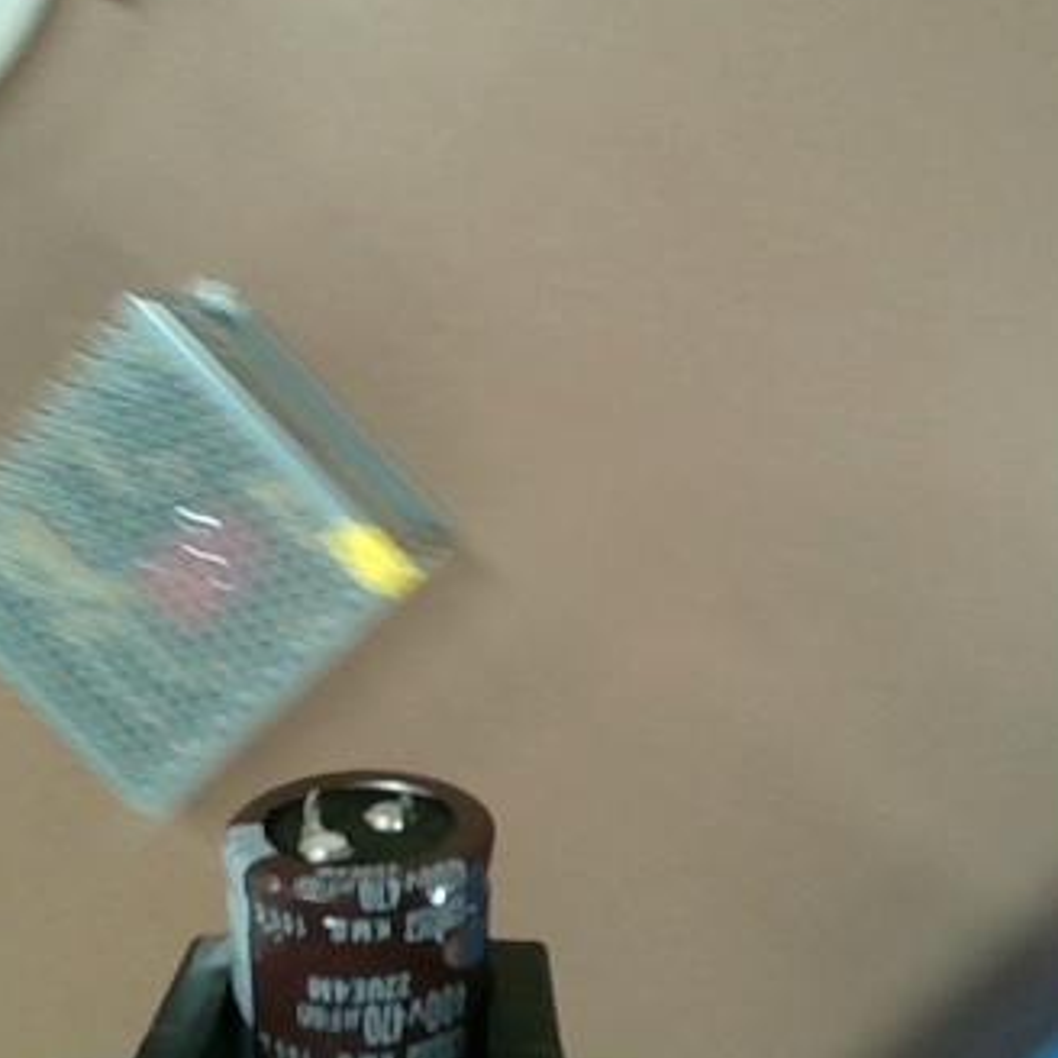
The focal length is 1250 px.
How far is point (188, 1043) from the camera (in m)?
0.133
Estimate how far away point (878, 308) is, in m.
0.321
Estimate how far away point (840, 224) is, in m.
0.318
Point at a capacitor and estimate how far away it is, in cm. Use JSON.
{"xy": [356, 872], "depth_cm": 12.9}
